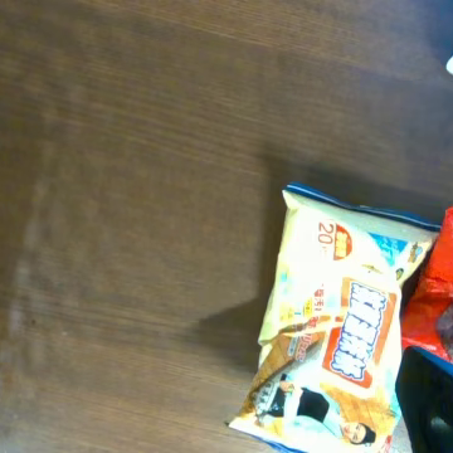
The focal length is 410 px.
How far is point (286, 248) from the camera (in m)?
0.326
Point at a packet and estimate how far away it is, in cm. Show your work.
Location: (320, 404)
Opposite edges: (266, 311), (399, 341)
Size in pixels = sqrt((399 - 266)**2 + (341 - 311)**2) = 136 px
Actual size ~ 10.4 cm
Distance = focal length * actual size / size in pixels = 410 * 10.4 / 136 = 31.4 cm
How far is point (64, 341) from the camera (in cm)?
36.2
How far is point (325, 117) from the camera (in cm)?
34.6
